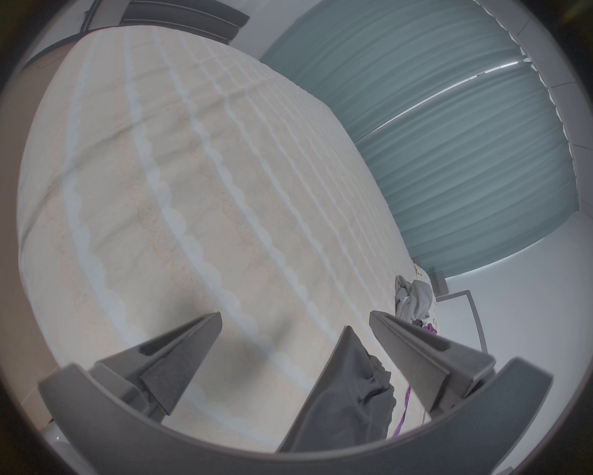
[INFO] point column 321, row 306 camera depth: 20.9 centimeters
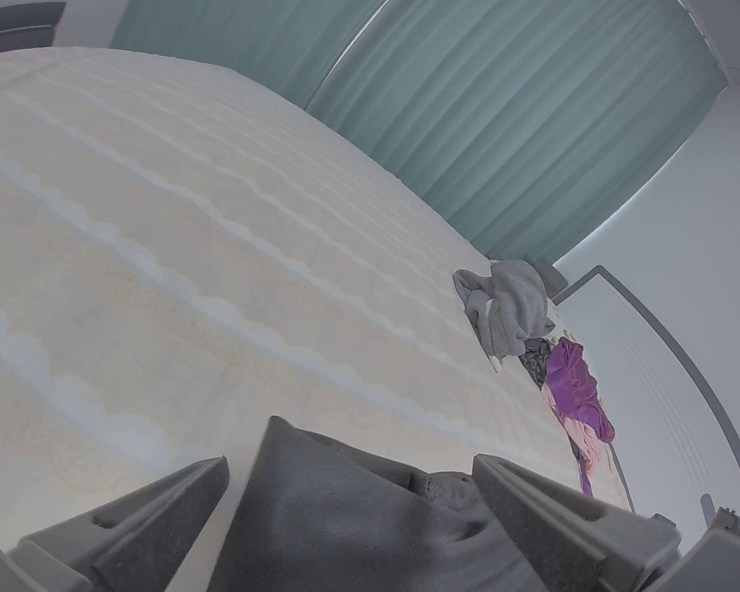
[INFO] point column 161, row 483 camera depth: 5.1 centimeters
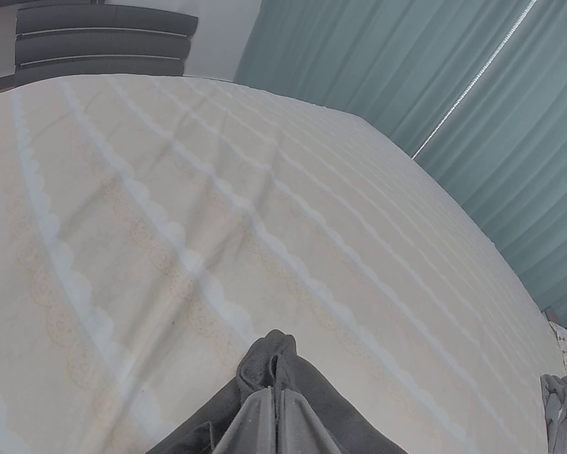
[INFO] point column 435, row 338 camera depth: 21.9 centimeters
